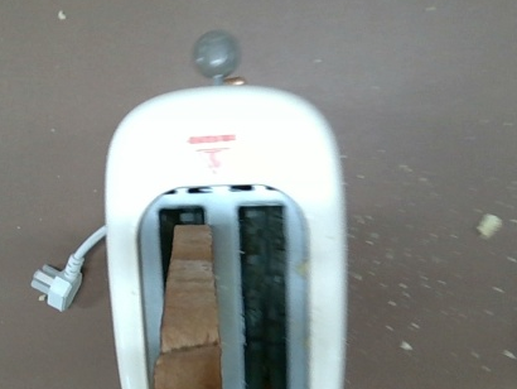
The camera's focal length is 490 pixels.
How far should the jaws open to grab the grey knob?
~2.6cm
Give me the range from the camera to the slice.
~14.8cm
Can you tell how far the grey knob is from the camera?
~25.7cm
